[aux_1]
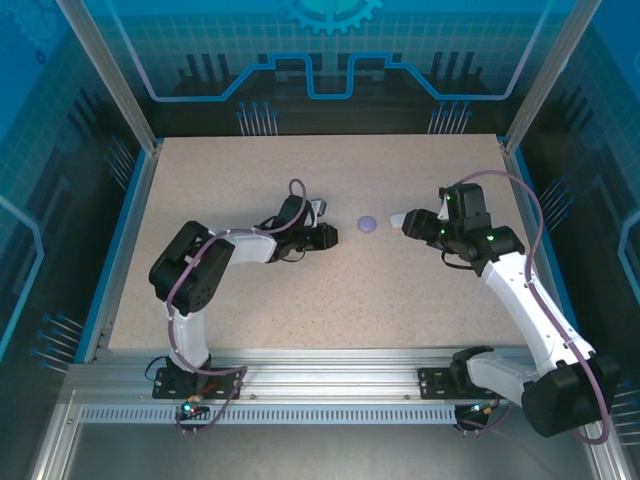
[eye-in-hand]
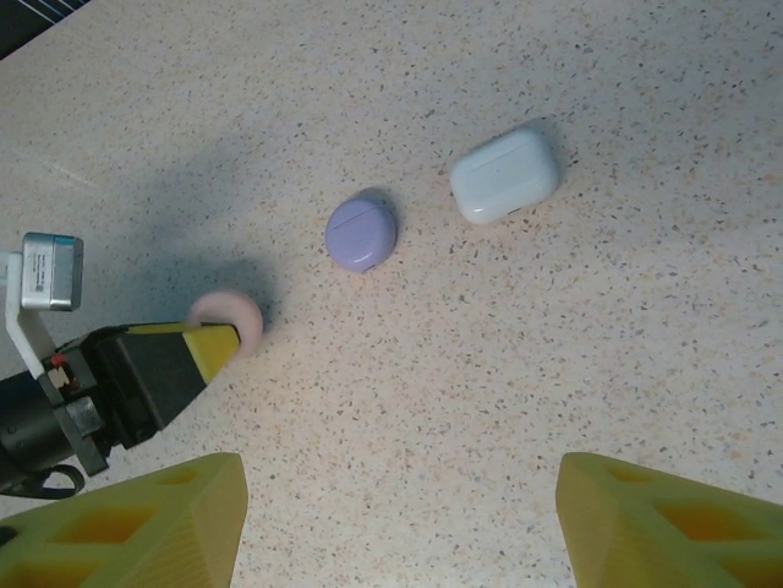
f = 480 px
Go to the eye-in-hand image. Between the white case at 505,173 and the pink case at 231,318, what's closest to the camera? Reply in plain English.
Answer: The white case is closest.
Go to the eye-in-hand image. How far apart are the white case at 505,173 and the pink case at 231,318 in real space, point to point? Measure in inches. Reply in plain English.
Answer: About 7.7 inches, straight-line.
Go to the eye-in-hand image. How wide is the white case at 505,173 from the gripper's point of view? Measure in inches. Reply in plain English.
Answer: Approximately 2.4 inches.
